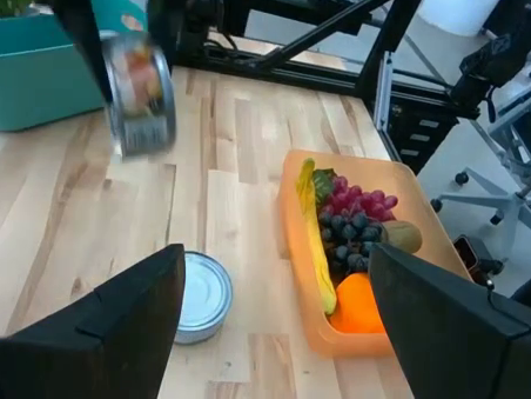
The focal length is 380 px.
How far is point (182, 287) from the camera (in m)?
0.103
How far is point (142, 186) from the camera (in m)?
0.490
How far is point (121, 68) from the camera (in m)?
0.223
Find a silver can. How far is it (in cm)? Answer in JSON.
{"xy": [199, 296], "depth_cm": 36.1}
